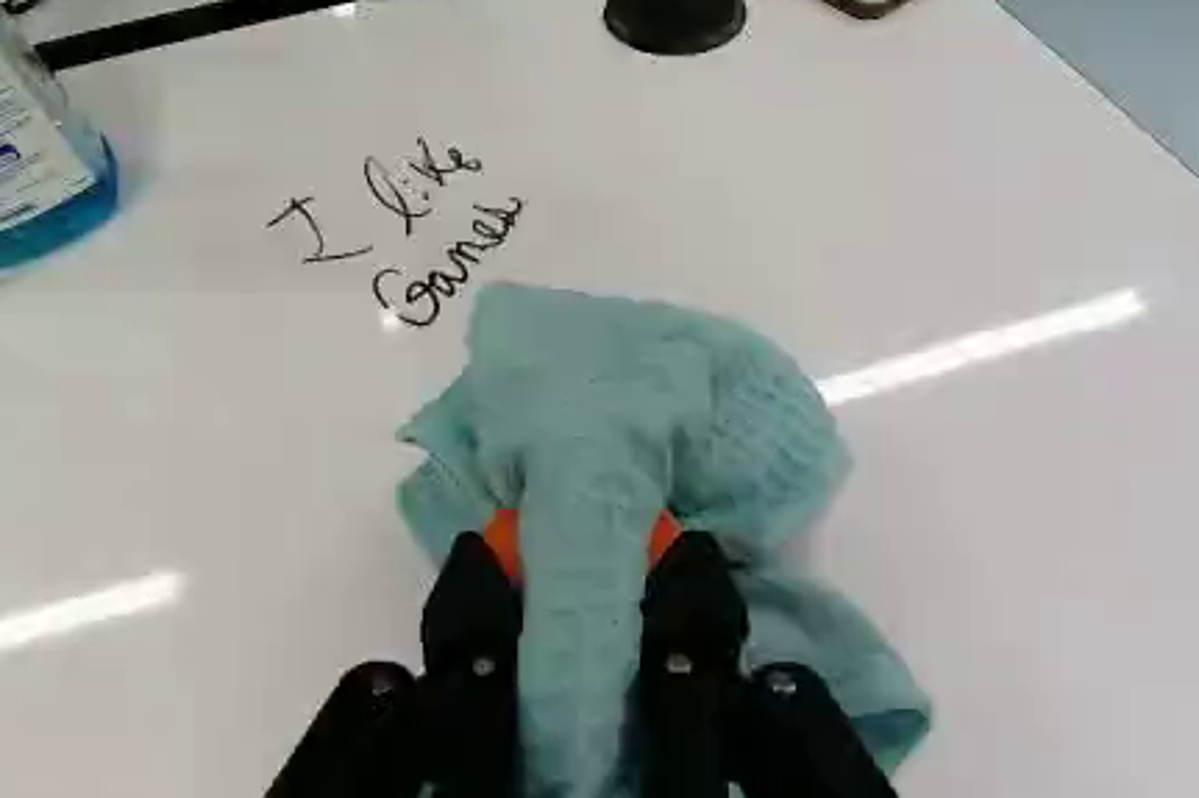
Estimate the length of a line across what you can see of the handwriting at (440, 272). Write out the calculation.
True size: about 8.2 cm
Edges: (387, 310), (519, 217)
Size in pixels = sqrt((519 - 387)^2 + (310 - 217)^2) = 161 px
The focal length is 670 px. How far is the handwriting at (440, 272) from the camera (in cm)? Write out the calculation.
Depth = focal length * true size / size in pixels = 670 * 8.2 / 161 = 34.1 cm
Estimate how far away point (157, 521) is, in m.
0.258
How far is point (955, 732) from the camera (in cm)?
21.3
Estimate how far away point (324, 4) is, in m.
0.461
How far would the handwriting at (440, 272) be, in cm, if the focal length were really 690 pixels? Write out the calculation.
Depth = focal length * true size / size in pixels = 690 * 8.2 / 161 = 35.1 cm
